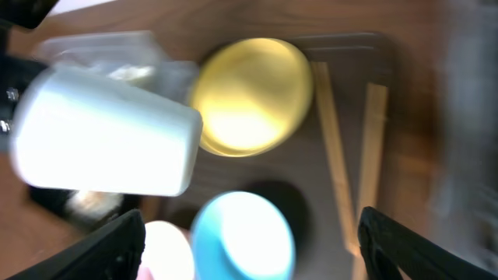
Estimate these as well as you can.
1. The round yellow plate located at (251, 99): still ahead of the fingertips after they advance 70 centimetres in the direction they face?
No.
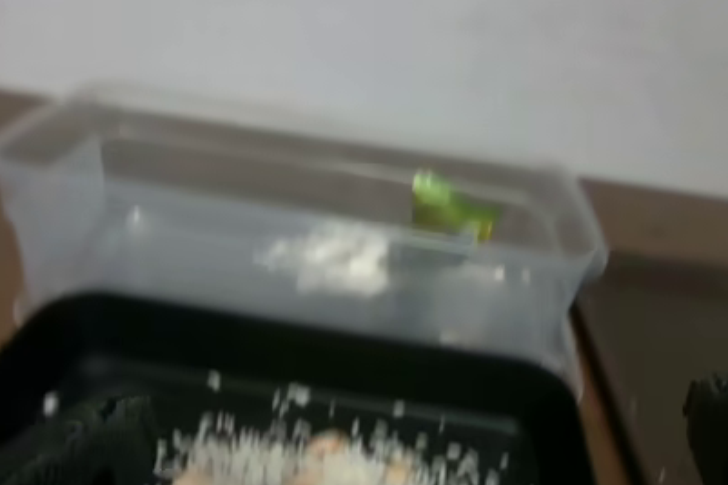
2. The shallow black rectangular plastic tray located at (104, 346): still ahead of the fingertips after they advance 33 centimetres in the direction they face?
No.
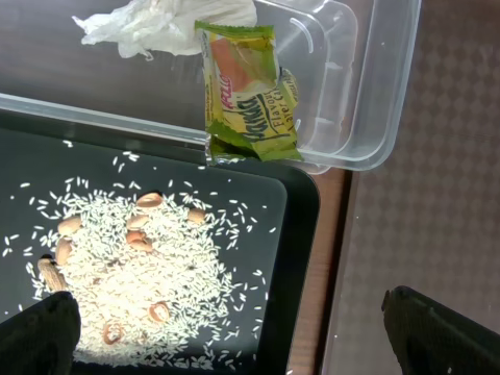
3. The black tray located at (9, 149): still ahead of the fingertips after they advance 20 centimetres in the direction they face?
No.
